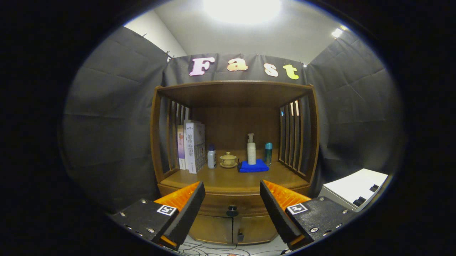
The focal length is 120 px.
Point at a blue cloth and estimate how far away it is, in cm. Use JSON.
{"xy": [260, 167], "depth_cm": 49.6}
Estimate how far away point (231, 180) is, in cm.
41.6
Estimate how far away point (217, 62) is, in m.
1.132
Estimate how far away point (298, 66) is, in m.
1.112
